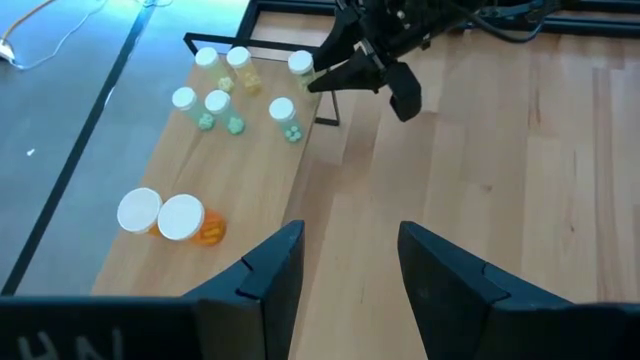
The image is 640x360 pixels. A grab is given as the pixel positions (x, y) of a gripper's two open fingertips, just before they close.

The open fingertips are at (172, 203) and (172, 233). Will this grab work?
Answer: No

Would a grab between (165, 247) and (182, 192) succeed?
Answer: Yes

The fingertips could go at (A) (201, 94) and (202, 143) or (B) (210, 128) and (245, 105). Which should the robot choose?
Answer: B

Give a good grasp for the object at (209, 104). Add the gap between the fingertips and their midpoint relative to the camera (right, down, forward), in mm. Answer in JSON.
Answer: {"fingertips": [[202, 128], [251, 102]], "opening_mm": 63, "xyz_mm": [-112, -80, 379]}

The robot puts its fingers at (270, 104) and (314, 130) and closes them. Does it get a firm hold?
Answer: Yes

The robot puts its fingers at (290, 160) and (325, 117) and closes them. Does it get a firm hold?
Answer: No

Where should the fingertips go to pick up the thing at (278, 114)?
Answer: [[267, 129], [306, 114]]

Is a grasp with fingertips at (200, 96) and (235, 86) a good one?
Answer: No

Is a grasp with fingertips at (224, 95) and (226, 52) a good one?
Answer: No

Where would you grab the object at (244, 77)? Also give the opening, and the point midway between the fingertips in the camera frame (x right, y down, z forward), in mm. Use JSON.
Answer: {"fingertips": [[229, 69], [261, 73]], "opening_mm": 44, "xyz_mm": [-97, -139, 403]}

